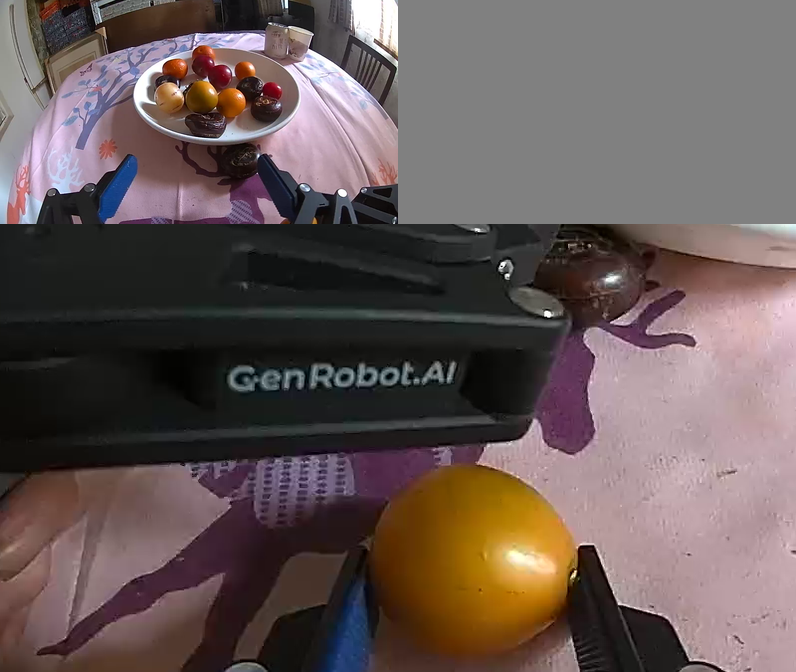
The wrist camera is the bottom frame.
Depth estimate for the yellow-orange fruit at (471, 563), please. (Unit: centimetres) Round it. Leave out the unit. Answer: 10
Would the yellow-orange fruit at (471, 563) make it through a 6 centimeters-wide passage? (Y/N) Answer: Y
